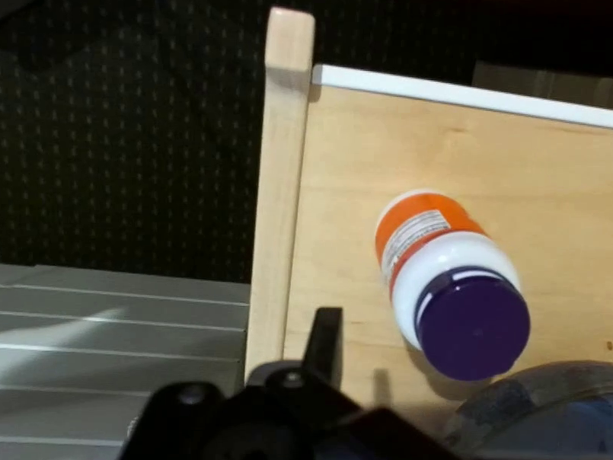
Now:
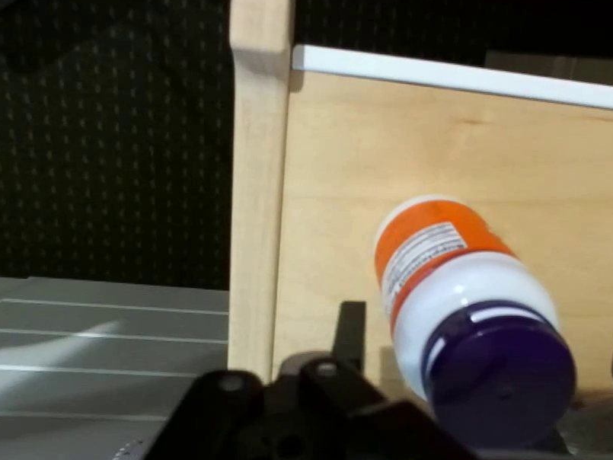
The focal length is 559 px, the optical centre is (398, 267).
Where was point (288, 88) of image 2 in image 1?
[308, 99]
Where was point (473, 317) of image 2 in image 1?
[455, 278]
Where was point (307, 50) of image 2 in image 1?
[324, 69]
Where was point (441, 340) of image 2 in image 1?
[428, 296]
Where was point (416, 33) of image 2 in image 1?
[409, 43]
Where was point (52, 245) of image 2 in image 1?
[55, 236]
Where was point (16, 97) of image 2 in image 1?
[26, 93]
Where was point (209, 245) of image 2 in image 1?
[207, 239]
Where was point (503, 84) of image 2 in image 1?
[484, 100]
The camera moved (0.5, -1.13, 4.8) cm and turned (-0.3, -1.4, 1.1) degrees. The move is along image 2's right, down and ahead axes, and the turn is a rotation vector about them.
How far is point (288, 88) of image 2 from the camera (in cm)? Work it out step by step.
Match in image 1: (308, 99)
Lens distortion: small
With the camera's turn undone = (308, 99) rotated by (0.3, 1.4, -1.1) degrees = (319, 98)
Shift in x = 319 - 288 = 31 px
Pixels from centre = 319 - 398 = -79 px
Depth = (focal length * move right - pixels from centre * move ahead) / shift = (559 * 0.5 - (-79) * 4.8) / 31 = (279.5 - (-379.2)) / 31 = 658.7 / 31 = 21.2 cm
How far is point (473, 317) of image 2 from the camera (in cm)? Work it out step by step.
Match in image 1: (455, 278)
Lens distortion: small
With the camera's turn undone = (455, 278) rotated by (0.3, 1.4, -1.1) degrees = (469, 274)
Shift in y = 274 - 317 = -43 px
Pixels from centre = 274 - 267 = 7 px
Depth = (focal length * move down - pixels from centre * move ahead) / shift = (559 * (-1.13) - 7 * 4.8) / (-43) = (-631.67 - 33.6) / (-43) = -665.27 / (-43) = 15.5 cm
